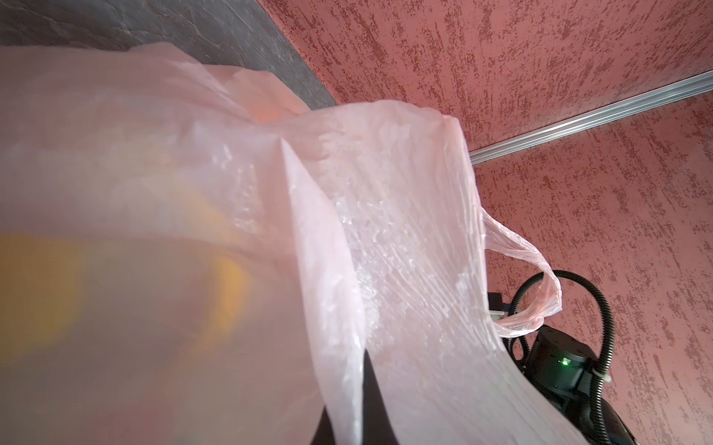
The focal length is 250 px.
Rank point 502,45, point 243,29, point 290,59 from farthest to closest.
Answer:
point 502,45 > point 290,59 > point 243,29

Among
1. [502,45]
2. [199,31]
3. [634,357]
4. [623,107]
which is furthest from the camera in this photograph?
[623,107]

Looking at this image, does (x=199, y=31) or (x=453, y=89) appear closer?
(x=199, y=31)

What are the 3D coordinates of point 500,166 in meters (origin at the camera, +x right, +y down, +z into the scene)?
(0.495, -0.170, 0.846)

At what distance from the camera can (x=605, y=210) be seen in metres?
0.693

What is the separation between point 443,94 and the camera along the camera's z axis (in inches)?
24.42

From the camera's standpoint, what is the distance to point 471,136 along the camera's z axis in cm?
79.3

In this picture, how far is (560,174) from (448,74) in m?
0.494

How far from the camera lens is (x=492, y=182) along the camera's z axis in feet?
2.773

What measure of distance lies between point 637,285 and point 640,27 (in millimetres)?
548

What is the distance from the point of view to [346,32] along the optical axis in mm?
466

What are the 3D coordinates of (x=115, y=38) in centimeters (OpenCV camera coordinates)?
(-19.4, -13.9, 20.4)

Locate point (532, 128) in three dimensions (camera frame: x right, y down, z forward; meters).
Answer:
(0.555, -0.269, 0.779)

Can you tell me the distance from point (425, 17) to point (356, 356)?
0.546 meters

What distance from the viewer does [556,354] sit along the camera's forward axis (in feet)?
1.086

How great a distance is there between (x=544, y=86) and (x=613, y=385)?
0.703 metres

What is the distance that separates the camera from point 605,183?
708mm

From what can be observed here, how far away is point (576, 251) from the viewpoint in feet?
2.298

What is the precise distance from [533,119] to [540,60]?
0.231m

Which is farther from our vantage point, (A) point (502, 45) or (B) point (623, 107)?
(B) point (623, 107)

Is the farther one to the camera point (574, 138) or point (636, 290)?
point (574, 138)

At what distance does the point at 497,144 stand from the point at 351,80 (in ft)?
1.845

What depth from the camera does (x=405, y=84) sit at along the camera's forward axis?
0.582m
